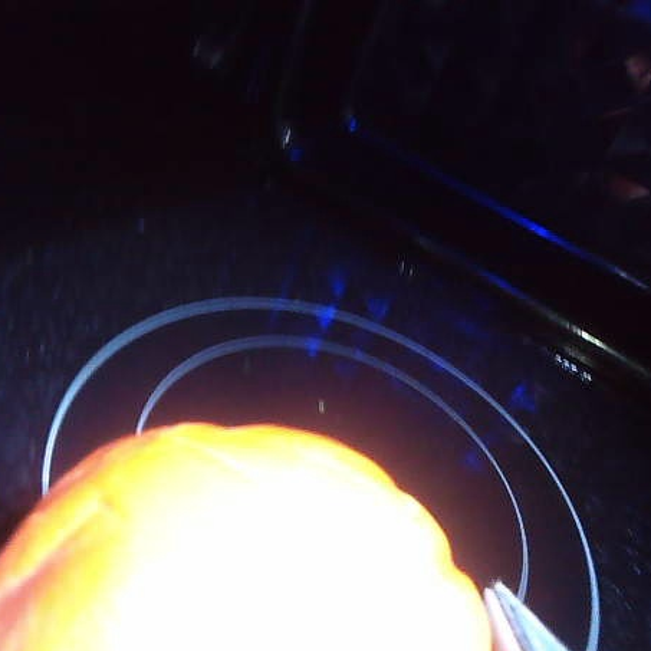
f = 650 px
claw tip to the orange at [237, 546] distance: 24 mm
